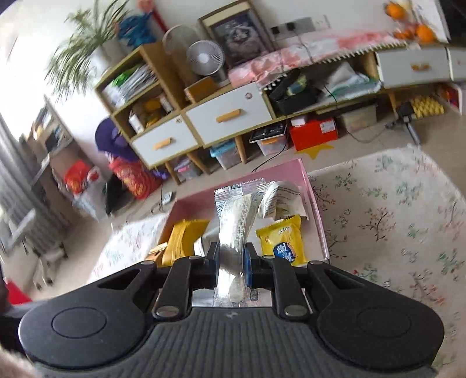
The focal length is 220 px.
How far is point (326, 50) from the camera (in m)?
0.695
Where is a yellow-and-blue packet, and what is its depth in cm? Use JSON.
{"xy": [281, 239], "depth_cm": 26.1}
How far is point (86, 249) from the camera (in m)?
1.397
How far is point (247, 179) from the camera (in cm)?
37.4
